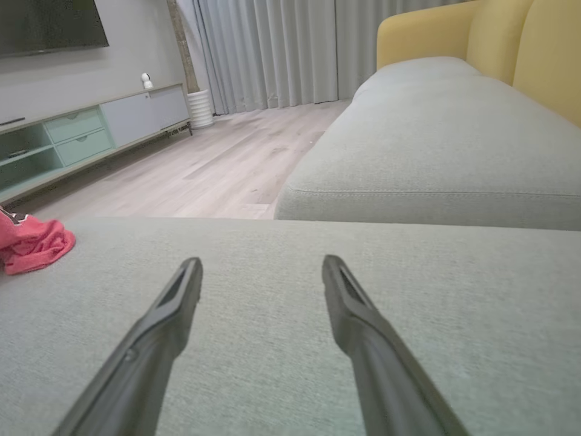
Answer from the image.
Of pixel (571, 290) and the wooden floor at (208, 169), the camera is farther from the wooden floor at (208, 169).
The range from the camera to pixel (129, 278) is 28.2 centimetres.
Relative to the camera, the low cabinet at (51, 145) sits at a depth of 172.9 centimetres.
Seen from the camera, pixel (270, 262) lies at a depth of 27.9 centimetres.
